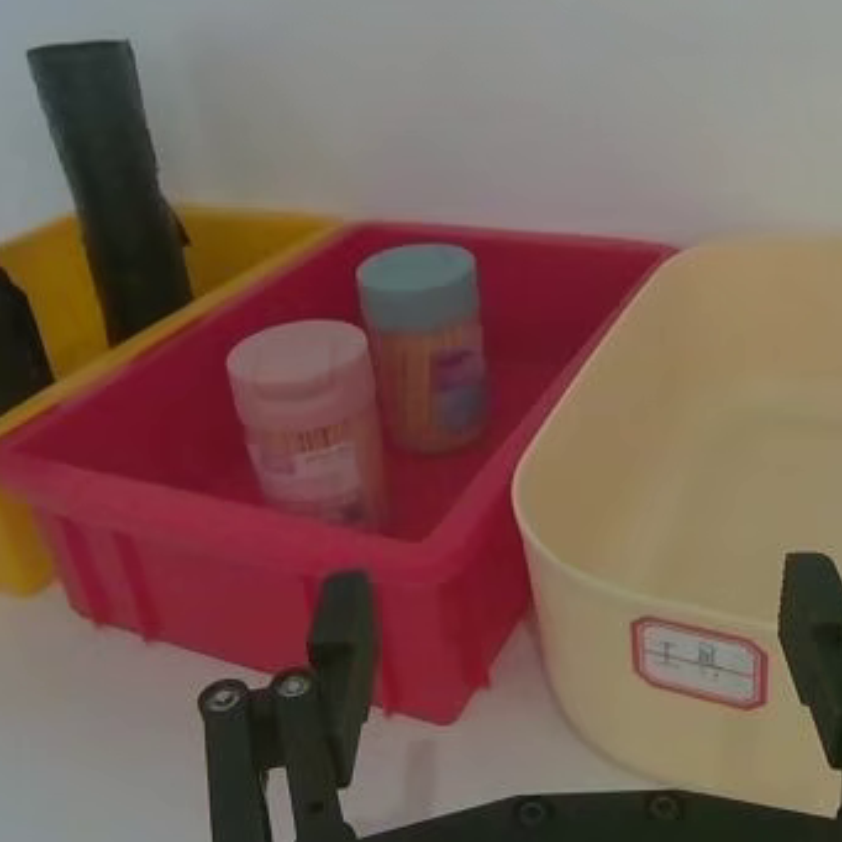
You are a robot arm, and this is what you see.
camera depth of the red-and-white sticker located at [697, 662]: 22.6 centimeters
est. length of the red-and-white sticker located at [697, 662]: 3.2 centimeters
